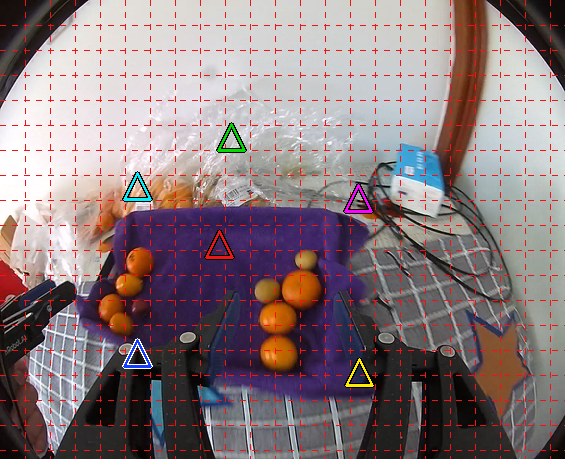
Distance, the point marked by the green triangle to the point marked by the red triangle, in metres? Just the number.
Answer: 0.173
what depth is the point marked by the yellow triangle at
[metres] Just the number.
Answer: 0.066
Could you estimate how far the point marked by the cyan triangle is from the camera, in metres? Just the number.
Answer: 0.328
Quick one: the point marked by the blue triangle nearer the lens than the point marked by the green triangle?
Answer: yep
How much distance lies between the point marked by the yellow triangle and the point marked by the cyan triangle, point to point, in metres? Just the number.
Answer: 0.428
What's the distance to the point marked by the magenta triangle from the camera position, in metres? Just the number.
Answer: 0.341
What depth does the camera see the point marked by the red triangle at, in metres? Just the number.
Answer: 0.291
